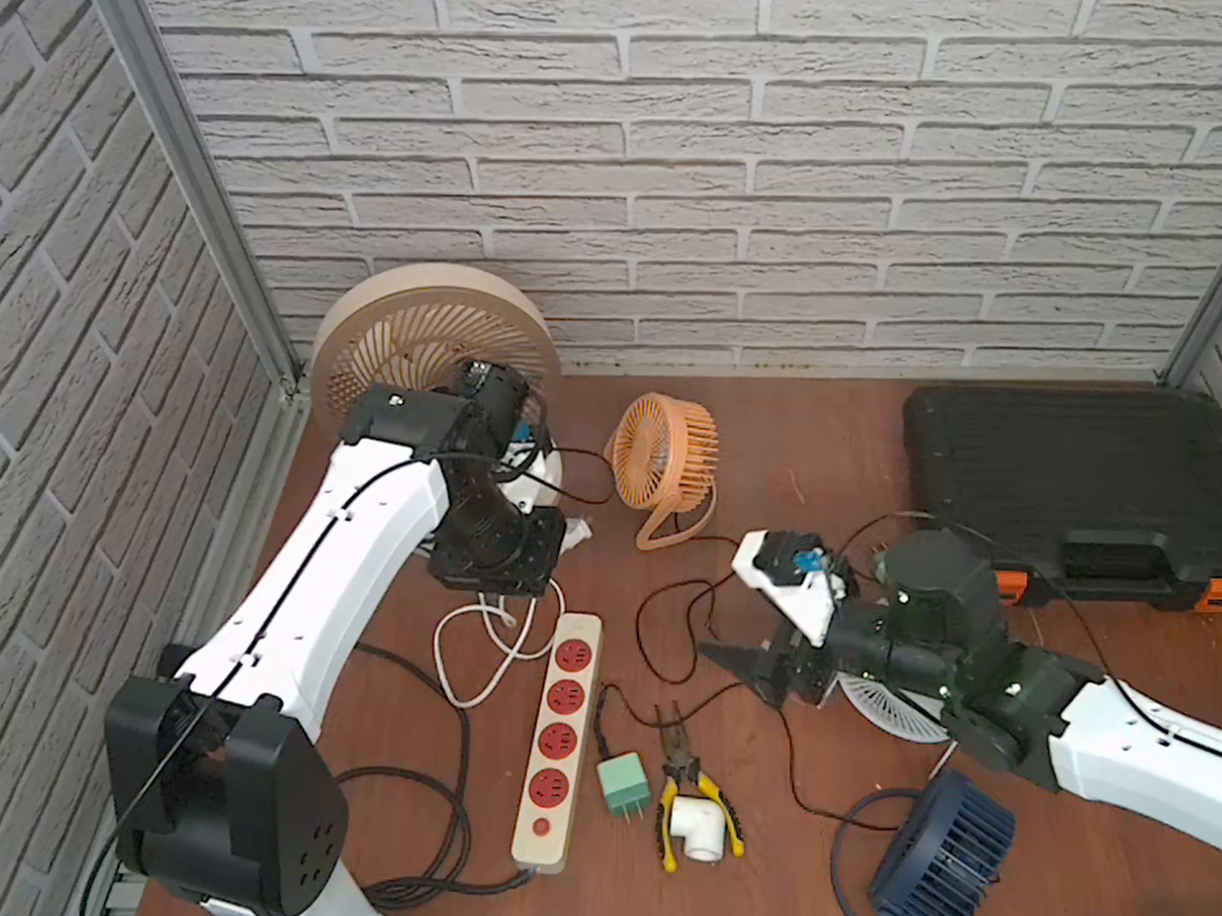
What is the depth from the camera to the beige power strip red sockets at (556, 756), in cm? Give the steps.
True size ≈ 22.4 cm
Opposite edges: (537, 875), (574, 636)
Apparent size = sqrt((574 - 537)^2 + (875 - 636)^2) = 242 px
Focal length ≈ 930 px
Depth = focal length * true size / apparent size = 930 * 22.4 / 242 = 86.1 cm
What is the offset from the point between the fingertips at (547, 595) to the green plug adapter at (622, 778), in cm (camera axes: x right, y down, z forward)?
6.2, 17.8, 5.0
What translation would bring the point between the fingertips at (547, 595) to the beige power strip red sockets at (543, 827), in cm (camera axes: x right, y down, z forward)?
-0.5, 20.9, 1.3
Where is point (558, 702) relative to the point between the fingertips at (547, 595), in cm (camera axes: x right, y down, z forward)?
-0.3, 11.7, 8.8
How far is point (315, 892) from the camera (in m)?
0.489
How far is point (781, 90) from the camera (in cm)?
96.7
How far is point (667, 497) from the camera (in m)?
0.995
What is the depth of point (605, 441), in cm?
110.3
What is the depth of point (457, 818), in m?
0.857
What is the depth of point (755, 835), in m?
0.856
